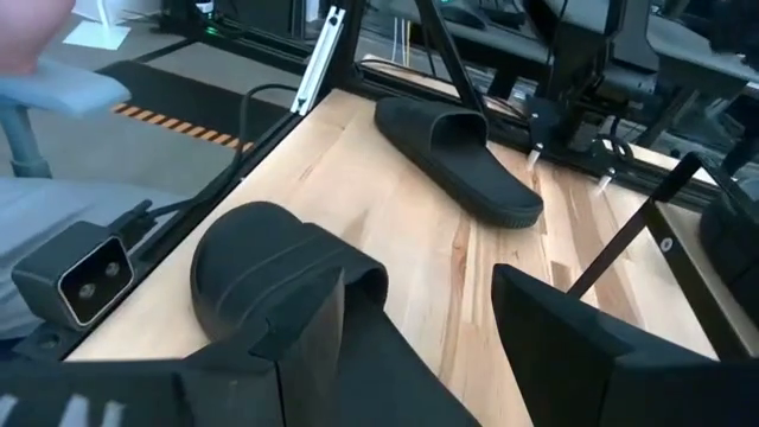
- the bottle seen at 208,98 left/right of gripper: Not found
